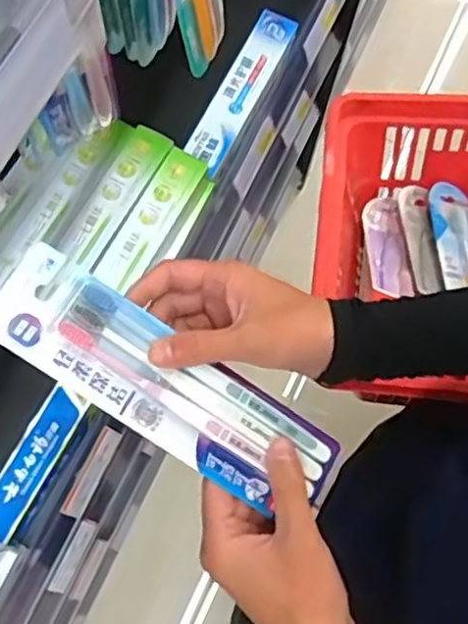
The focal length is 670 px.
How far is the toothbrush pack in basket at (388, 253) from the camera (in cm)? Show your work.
Edge pixels: (372, 199), (395, 298)
Real size ≈ 10.7 cm
Size in the image = √((395 - 372)² + (298 - 199)²) = 102 px
Depth = focal length · real size / size in the image = 670 · 10.7 / 102 = 70.3 cm
